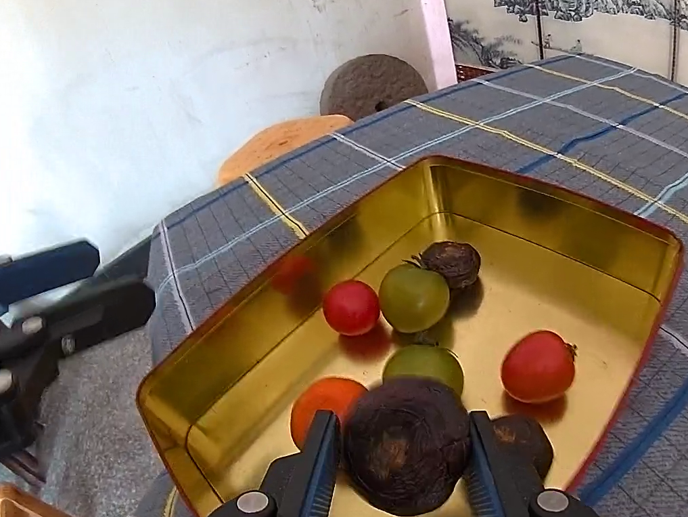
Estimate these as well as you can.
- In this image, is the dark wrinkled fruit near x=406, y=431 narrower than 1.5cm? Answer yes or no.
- no
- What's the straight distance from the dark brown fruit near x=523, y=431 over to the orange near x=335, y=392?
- 7.9cm
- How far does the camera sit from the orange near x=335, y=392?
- 17.3cm
